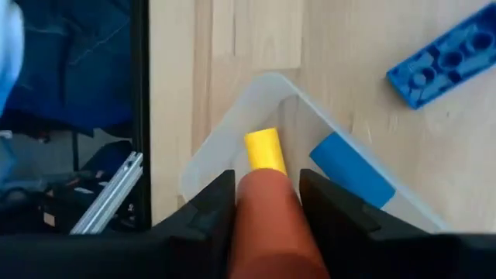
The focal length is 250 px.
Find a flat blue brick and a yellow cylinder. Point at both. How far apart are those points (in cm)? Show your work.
Flat blue brick: pixel (449, 63), depth ≈ 15.3 cm
Yellow cylinder: pixel (264, 149), depth ≈ 20.8 cm
Gap in the image plane ≈ 12.3 cm
Depth gap = 20.8 − 15.3 = 5.5 cm
Distance = √(gap in the image plane² + depth gap²) = √(12.3² + 5.5²) = 13.5 cm
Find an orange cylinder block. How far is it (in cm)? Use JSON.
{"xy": [270, 225], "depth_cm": 7.3}
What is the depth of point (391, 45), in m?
0.18
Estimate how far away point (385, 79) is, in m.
0.19
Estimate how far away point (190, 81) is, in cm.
27.7
